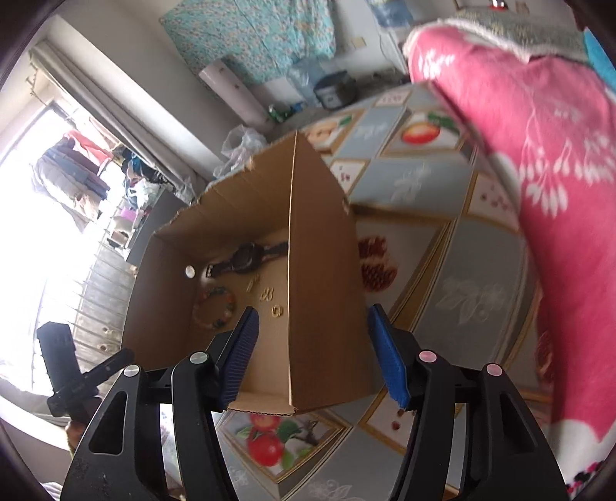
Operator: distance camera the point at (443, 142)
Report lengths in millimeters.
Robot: 236 millimeters from the camera.
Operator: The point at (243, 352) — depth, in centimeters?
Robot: I'd estimate 9.0 centimeters.
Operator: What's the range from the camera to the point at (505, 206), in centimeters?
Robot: 16.7 centimeters, roughly.
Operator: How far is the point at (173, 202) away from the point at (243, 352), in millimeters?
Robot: 1576 millimeters or so.
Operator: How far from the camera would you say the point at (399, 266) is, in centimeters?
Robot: The depth is 20.8 centimeters.
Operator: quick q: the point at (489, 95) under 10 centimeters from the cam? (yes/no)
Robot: no
